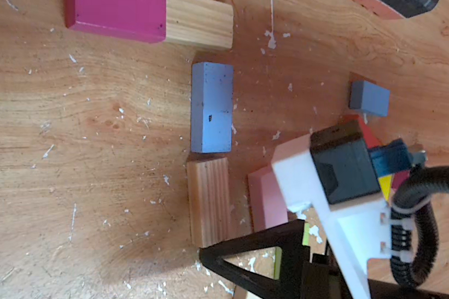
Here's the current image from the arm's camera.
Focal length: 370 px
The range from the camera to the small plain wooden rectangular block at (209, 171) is 10.6in.
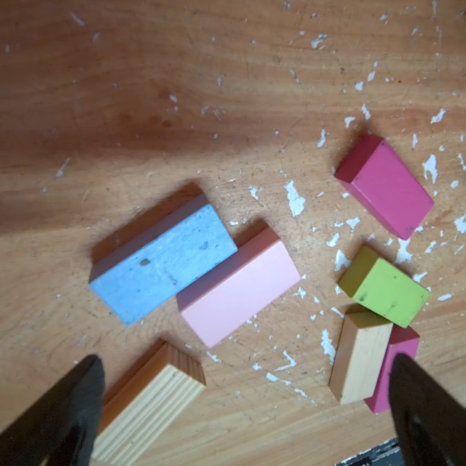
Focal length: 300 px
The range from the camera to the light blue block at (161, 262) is 5.3in.
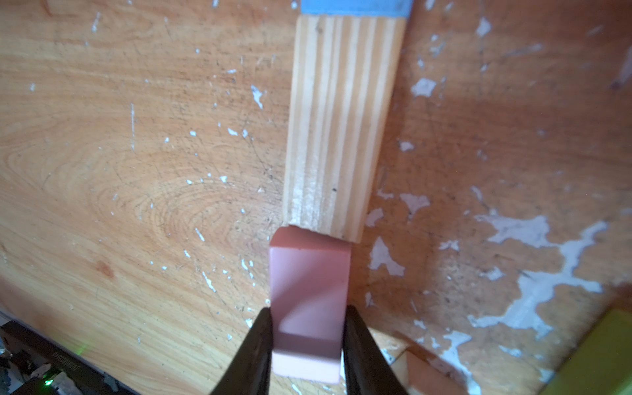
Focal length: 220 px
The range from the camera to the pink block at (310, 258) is 3.1in.
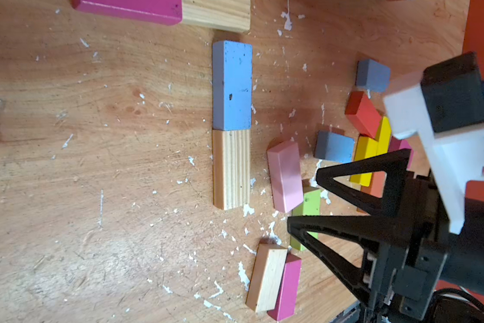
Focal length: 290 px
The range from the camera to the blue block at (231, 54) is 8.3in.
